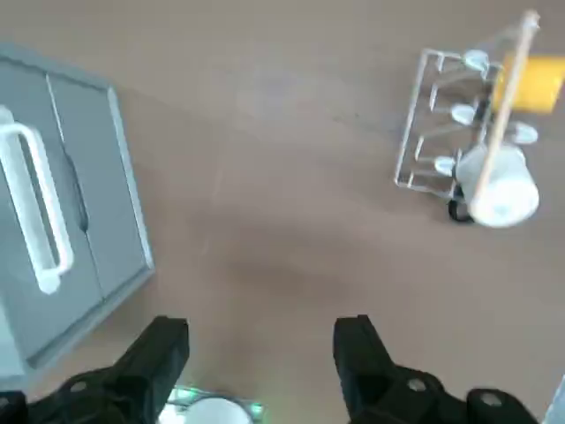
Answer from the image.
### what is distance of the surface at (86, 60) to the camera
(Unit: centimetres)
roughly 58.3 centimetres

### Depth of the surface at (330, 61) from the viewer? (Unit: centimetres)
roughly 57.5 centimetres

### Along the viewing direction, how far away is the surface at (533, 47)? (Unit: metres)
roughly 0.563 metres

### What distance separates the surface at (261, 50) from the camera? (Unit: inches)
roughly 22.6 inches

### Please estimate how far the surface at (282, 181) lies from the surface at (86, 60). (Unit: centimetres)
roughly 39.5 centimetres

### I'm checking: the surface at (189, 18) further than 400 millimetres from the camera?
yes

